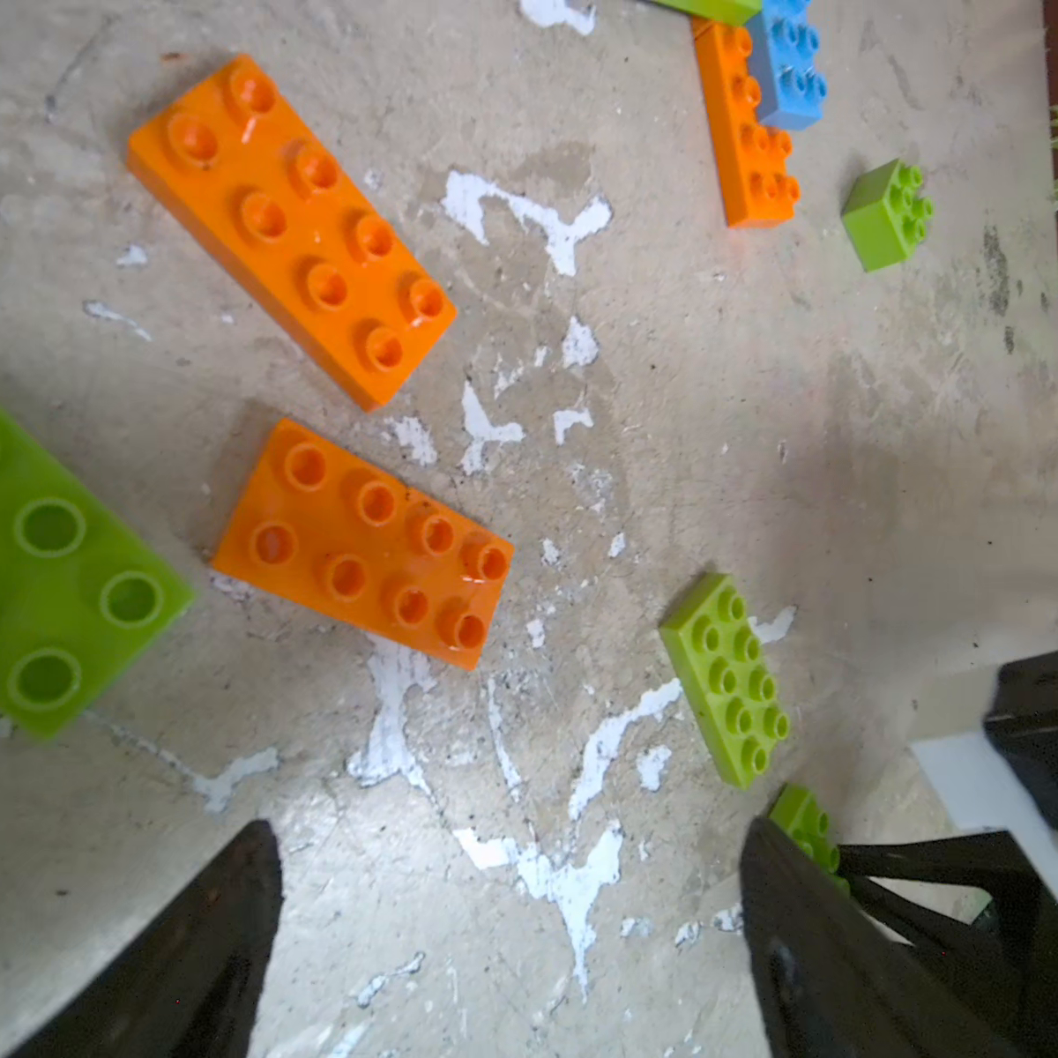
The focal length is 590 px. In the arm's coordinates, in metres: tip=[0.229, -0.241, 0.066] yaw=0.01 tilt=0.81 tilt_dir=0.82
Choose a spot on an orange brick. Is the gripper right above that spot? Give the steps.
Orange brick: pixel (363, 546)
Going straight down, the gripper lands at: (379, 766)
Error right in the image ≈ -0.010 m
Error up in the image ≈ 0.048 m
Image right, in the arm's axes = (cos(yaw), sin(yaw)) = (cos(0.01), sin(0.01)) = (1.000, 0.010)
Image up, in the arm's axes = (-sin(yaw), cos(yaw)) = (-0.010, 1.000)
Move = error right × image right + error up × image up = -0.010 × (1.000, 0.010) + 0.048 × (-0.010, 1.000) = (-0.010, 0.048) m
Goal = tip + move = (0.229, -0.241) + (-0.010, 0.048) = (0.219, -0.193) m
Distance to move = √((-0.010)² + 0.048²) = 0.049 m
Lined up (within 0.02 m)? 0.049 ≥ 0.02, so no
